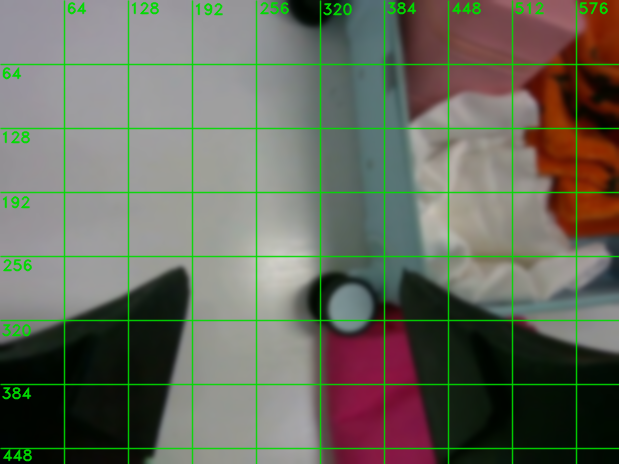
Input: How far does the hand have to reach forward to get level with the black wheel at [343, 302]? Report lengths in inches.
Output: 3.6
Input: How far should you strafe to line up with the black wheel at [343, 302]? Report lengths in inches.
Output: right: 1.4
